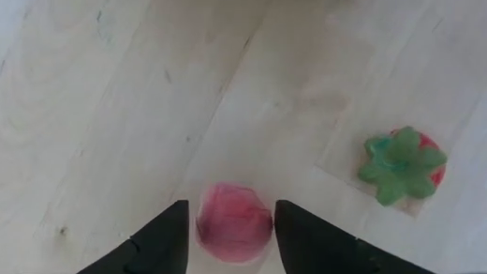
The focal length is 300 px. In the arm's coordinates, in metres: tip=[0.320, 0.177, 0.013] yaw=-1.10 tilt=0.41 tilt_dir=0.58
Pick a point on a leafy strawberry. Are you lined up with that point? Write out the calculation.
Leafy strawberry: pixel (401, 165)
Going straight down, the gripper lands at: (233, 214)
Offset right in the picture ≈ 0.061 m
Offset up in the picture ≈ 0.018 m
Picture right, in the arm's axes = (cos(yaw), sin(yaw)) = (cos(-1.10), sin(-1.10)) = (0.454, -0.891)
Picture up, in the arm's axes = (-sin(yaw), cos(yaw)) = (0.891, 0.454)
Move = offset right × picture right + offset up × picture up = 0.061 × (0.454, -0.891) + 0.018 × (0.891, 0.454) = (0.044, -0.046) m
Target = tip + move = (0.320, 0.177) + (0.044, -0.046) = (0.364, 0.131) m
Length of the move = √(0.044² + (-0.046)²) = 0.064 m
Lined up (within 0.02 m)? 0.064 ≥ 0.02, so no
